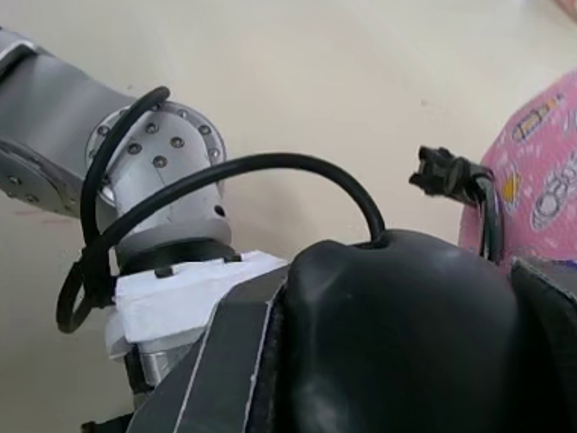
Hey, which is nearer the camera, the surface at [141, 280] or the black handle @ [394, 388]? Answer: black handle @ [394, 388]
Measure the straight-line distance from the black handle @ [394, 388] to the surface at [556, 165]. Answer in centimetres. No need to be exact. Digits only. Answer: 17
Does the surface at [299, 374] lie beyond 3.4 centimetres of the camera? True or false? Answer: true
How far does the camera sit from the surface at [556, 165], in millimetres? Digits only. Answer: 208
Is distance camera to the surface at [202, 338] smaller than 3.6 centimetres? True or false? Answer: false
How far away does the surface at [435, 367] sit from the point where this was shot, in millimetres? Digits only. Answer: 69
